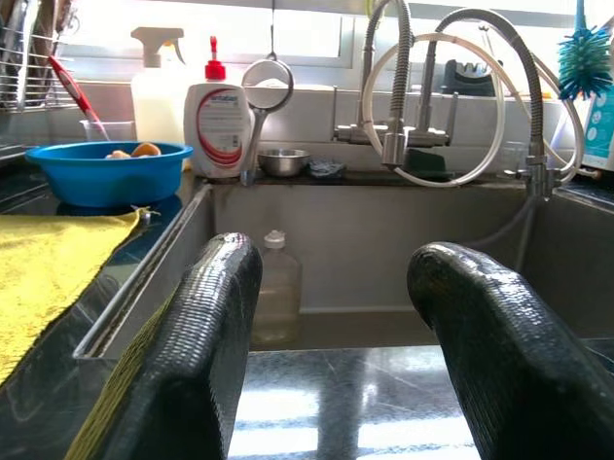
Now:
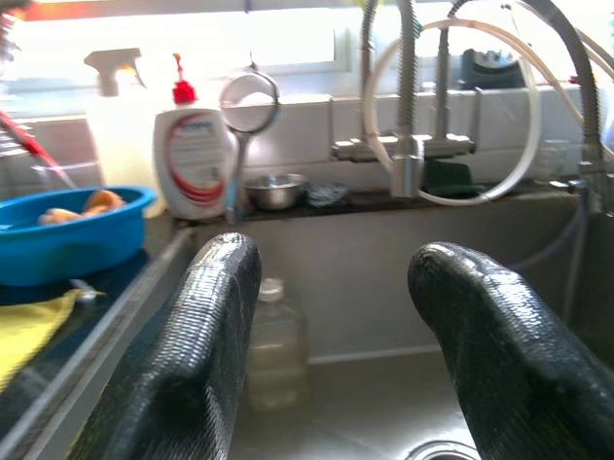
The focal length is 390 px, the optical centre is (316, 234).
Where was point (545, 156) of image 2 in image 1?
[505, 154]
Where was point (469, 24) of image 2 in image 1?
[453, 40]
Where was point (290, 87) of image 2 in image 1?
[301, 75]
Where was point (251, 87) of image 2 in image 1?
[269, 72]
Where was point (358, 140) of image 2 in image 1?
[356, 125]
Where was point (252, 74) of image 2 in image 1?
[272, 61]
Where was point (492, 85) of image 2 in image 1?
[468, 91]
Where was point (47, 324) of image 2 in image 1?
[121, 228]
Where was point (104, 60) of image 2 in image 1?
[149, 36]
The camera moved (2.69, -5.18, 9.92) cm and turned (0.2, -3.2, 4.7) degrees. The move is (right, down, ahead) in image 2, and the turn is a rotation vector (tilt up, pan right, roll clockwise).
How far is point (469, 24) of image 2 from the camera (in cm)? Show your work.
Same point in image 1: (453, 40)
Lens distortion: small
With the camera's turn undone = (453, 40) rotated by (-0.2, 3.2, -4.7) degrees = (461, 26)
Parallax in x = 461 - 469 = -8 px, too small to triangulate
Depth by eye ~ 46.0 cm
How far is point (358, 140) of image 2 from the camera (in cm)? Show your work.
Same point in image 1: (356, 125)
Lens distortion: small
With the camera's turn undone = (356, 125) rotated by (-0.2, 3.2, -4.7) degrees = (369, 122)
Parallax in y = 122 - 140 = -18 px
Pixels from centre = 122 - 234 = -112 px
Depth = (focal length * move down - pixels from centre * move ahead) / parallax = (390 * (-5.18) - (-112) * 9.92) / (-18) = (-2020.2 - (-1111.04)) / (-18) = -909.16 / (-18) = 50.5 cm
